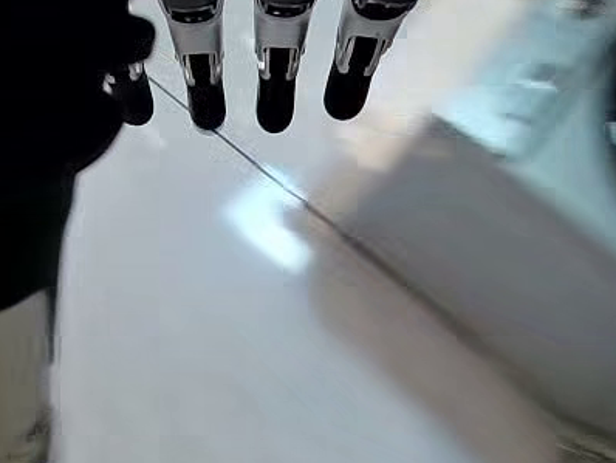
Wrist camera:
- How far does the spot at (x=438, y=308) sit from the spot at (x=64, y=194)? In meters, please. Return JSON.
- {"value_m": 0.909}
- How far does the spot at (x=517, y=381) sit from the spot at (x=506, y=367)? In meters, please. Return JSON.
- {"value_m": 0.031}
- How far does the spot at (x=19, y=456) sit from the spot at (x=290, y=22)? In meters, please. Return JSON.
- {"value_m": 0.140}
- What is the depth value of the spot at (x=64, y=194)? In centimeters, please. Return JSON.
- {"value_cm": 6.8}
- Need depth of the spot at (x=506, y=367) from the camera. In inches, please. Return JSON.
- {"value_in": 35.4}
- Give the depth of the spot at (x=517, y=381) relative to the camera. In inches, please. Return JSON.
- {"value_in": 35.5}
